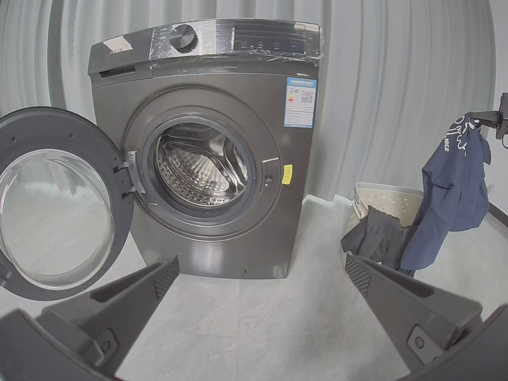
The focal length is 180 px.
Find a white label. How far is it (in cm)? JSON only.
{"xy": [300, 91], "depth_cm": 37.0}
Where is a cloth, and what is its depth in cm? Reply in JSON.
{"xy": [380, 240], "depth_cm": 47.5}
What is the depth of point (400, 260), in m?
0.475
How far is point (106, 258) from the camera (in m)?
0.317
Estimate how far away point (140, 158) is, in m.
0.438
